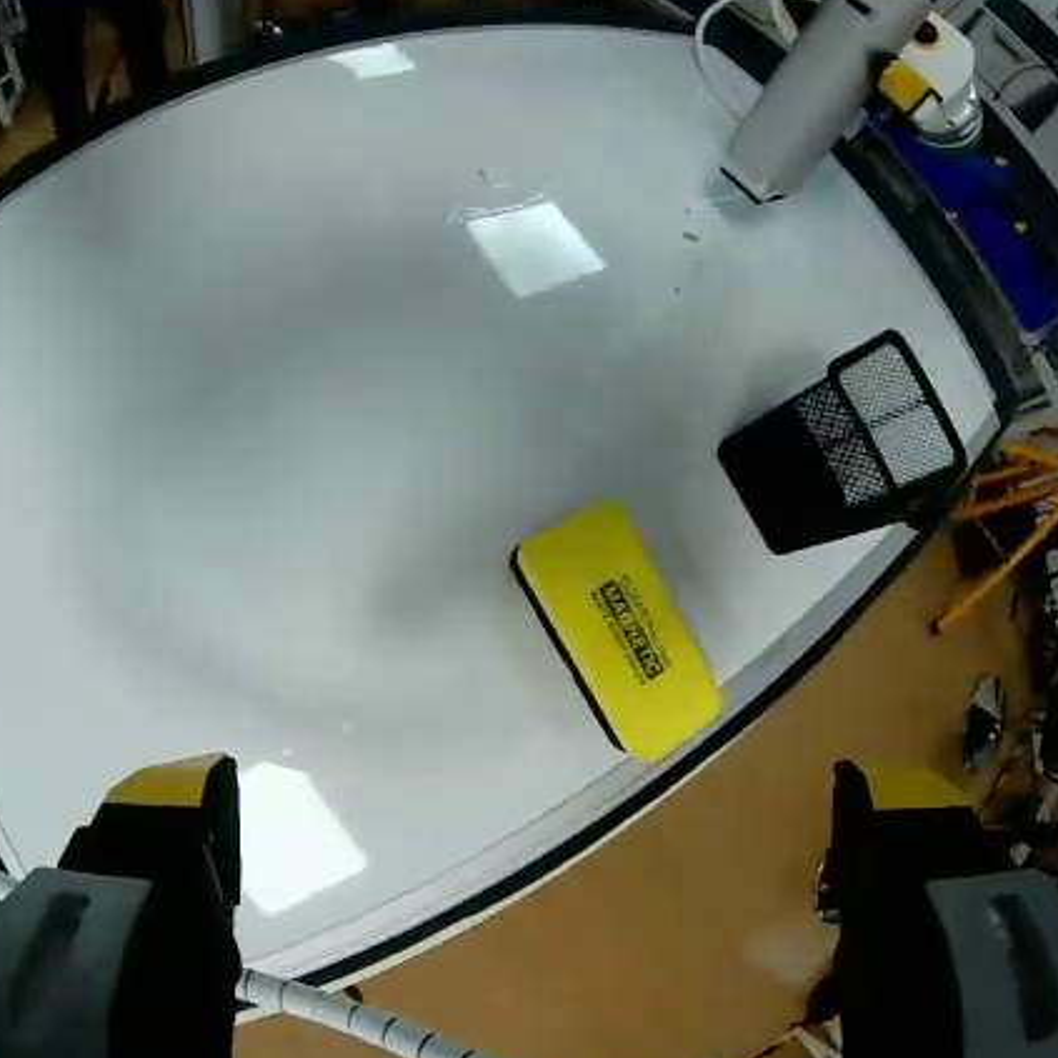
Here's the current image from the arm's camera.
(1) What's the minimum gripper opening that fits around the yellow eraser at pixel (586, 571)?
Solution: 51 millimetres
